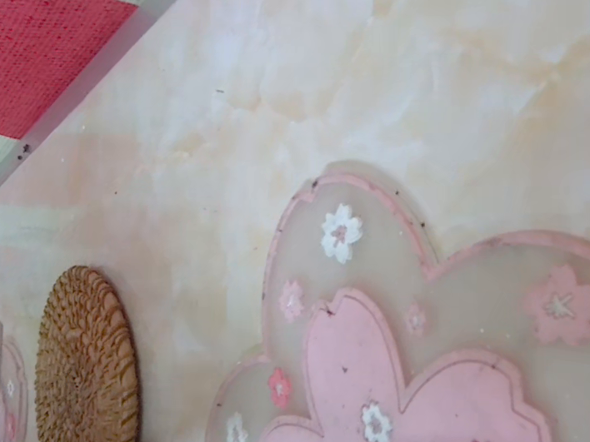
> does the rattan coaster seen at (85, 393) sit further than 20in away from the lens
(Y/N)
N.
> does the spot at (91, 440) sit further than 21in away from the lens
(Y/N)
N.
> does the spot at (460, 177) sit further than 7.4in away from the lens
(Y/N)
N.
